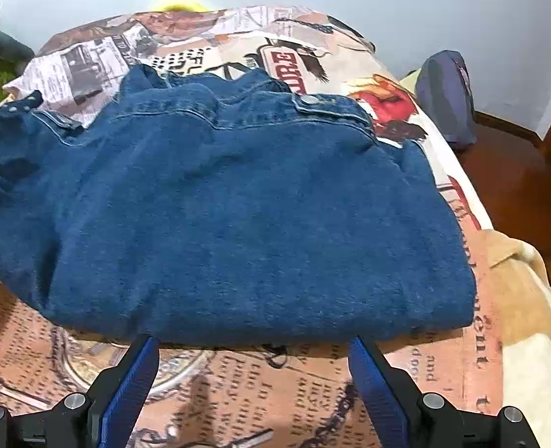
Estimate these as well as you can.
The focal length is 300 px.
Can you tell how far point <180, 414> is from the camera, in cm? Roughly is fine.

It's about 13 centimetres away.

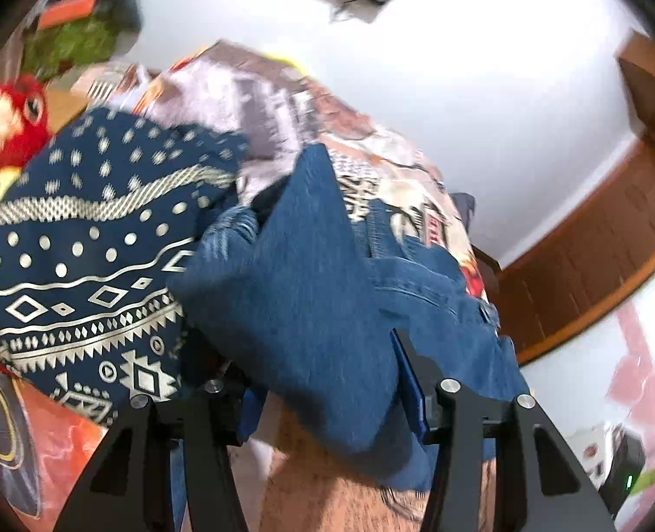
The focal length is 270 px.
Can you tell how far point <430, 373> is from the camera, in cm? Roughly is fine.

It's about 8 centimetres away.

